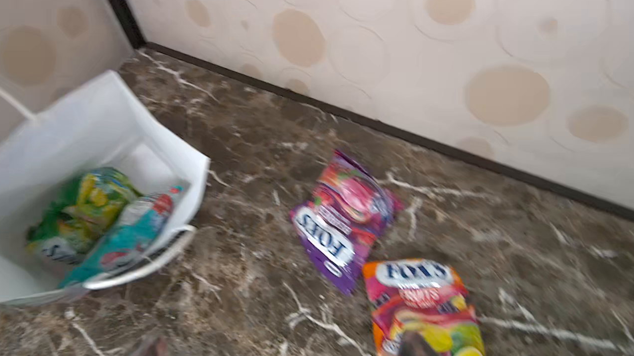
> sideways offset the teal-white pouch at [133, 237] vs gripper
6.4 in to the left to line up with the teal-white pouch at [133, 237].
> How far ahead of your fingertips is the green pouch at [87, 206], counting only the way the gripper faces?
About 10.8 in along the axis.
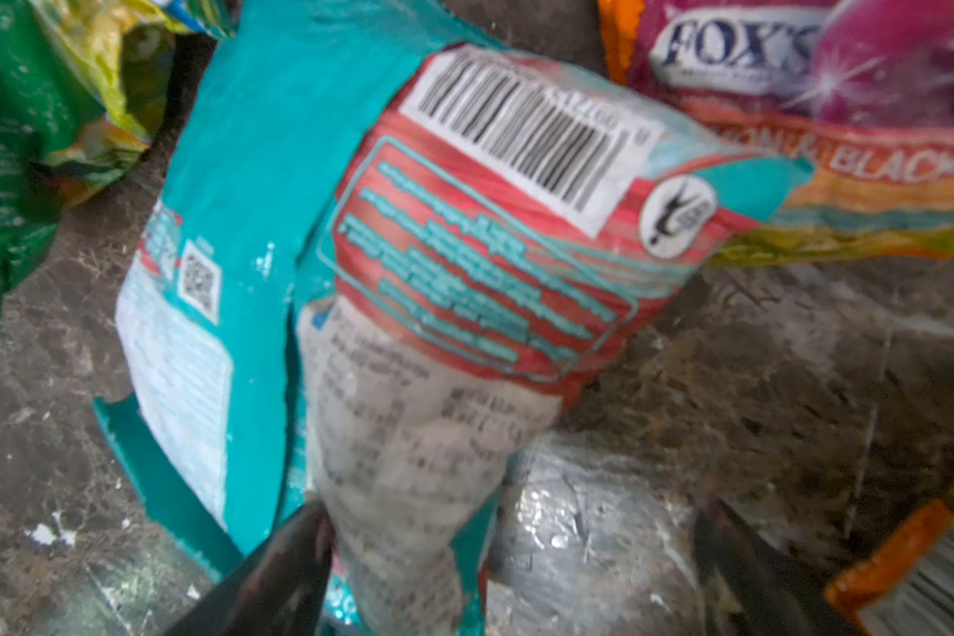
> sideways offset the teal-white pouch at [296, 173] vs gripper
1.4 in to the left to line up with the teal-white pouch at [296, 173].
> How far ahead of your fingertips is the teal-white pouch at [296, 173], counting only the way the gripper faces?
About 0.4 in along the axis.
